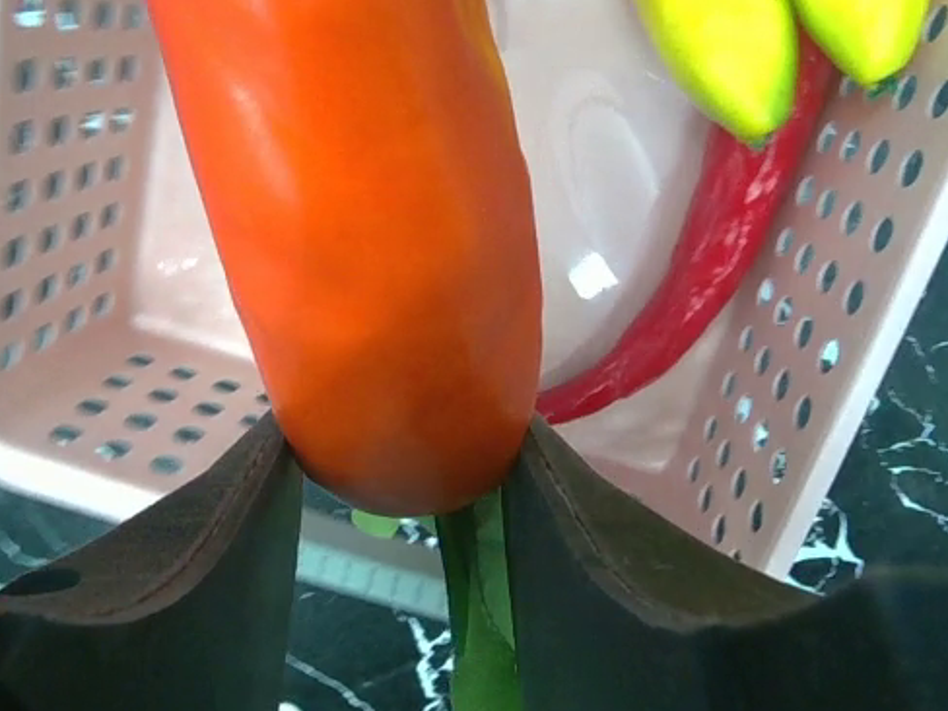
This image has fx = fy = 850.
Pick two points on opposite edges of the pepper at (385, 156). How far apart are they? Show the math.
Real span: about 3.7 cm
Endpoints: (201, 189), (516, 133)
Span in pixels = sqrt((516 - 201)^2 + (189 - 133)^2) = 320 px
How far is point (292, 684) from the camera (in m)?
0.34
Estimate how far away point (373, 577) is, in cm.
21.2
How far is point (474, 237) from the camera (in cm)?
9.7
